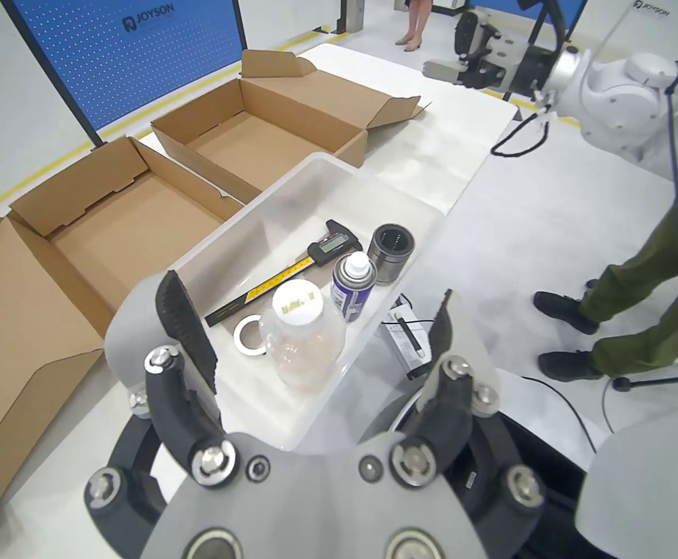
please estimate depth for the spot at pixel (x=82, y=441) 250 mm
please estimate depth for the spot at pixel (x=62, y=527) 207 mm
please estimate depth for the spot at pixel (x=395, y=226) 333 mm
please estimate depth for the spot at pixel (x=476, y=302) 1220 mm
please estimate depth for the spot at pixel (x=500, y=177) 1683 mm
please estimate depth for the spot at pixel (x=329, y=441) 928 mm
